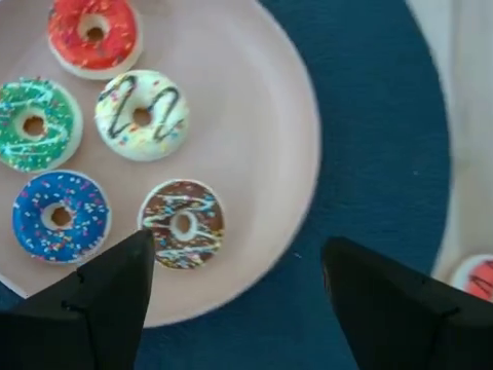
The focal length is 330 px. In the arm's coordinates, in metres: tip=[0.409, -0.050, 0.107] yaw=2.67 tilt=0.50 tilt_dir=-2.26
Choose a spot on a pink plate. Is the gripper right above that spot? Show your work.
Pink plate: pixel (275, 122)
Going straight down, the gripper lands at: (217, 242)
Gap right in the picture ≈ 0.035 m
Gap up in the picture ≈ 0.068 m
Picture right, in the arm's axes = (cos(yaw), sin(yaw)) = (cos(2.67), sin(2.67)) = (-0.891, 0.454)
Picture up, in the arm's axes = (-sin(yaw), cos(yaw)) = (-0.454, -0.891)
Move = gap right · picture right + gap up · picture up = 0.035 · (-0.891, 0.454) + 0.068 · (-0.454, -0.891) = (-0.062, -0.045) m
New position = tip + move = (0.409, -0.050) + (-0.062, -0.045) = (0.347, -0.095) m
Distance to move = √((-0.062)² + (-0.045)²) = 0.077 m
Lined up (within 0.02 m)? 0.077 ≥ 0.02, so no
